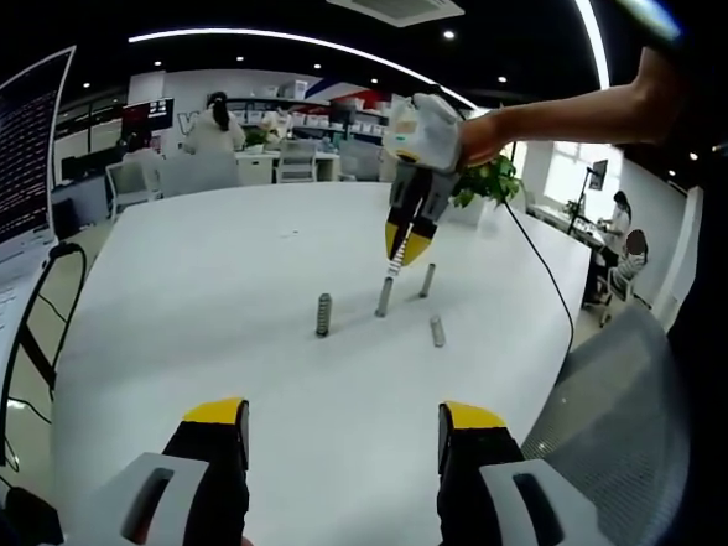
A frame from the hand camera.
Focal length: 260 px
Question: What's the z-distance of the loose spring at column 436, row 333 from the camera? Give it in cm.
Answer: Roughly 34.4 cm from the viewpoint.

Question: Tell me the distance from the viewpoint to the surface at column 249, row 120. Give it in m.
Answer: About 4.295 m from the camera.

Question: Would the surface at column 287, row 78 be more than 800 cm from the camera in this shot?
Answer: No.

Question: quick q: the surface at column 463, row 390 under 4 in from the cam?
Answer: No.

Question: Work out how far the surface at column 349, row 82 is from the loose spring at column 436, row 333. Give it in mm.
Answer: Roughly 6450 mm.

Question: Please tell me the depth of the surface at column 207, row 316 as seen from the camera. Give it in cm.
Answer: 30.4 cm or so.

